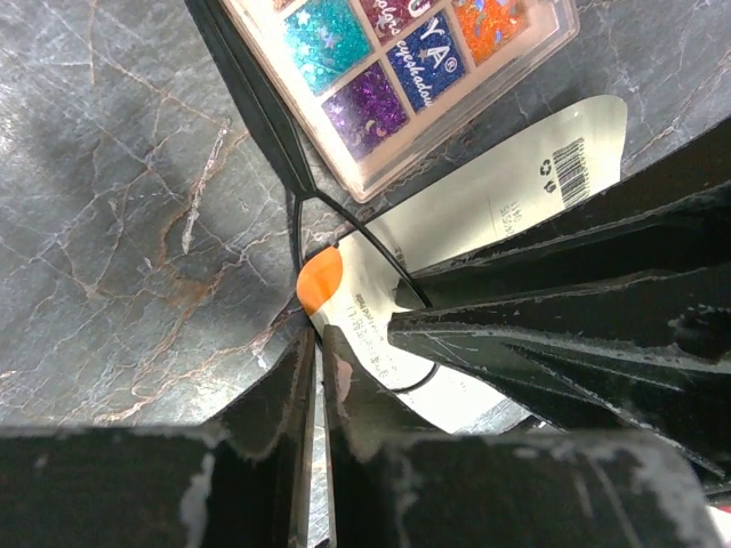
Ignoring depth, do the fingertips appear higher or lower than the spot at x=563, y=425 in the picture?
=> The fingertips are higher in the picture.
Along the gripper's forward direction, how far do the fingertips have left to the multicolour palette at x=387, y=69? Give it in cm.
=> Depth-wise, along the approach, the multicolour palette at x=387, y=69 lies in front of the fingers by 2.9 cm.
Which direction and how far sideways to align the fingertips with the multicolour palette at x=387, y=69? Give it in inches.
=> To line the gripper up with the multicolour palette at x=387, y=69, it needs to move 0.7 in to the right.
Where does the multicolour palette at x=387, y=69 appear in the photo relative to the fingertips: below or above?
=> In the photo, the multicolour palette at x=387, y=69 is above the fingertips.
